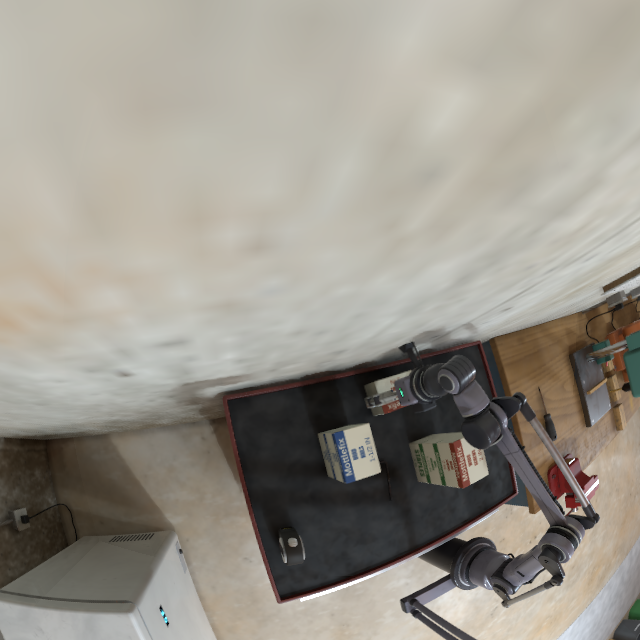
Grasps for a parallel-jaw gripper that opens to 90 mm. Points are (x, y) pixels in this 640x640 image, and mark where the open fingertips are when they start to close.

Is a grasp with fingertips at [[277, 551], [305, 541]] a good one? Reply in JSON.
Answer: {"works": true}

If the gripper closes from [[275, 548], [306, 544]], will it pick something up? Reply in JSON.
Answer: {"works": true}

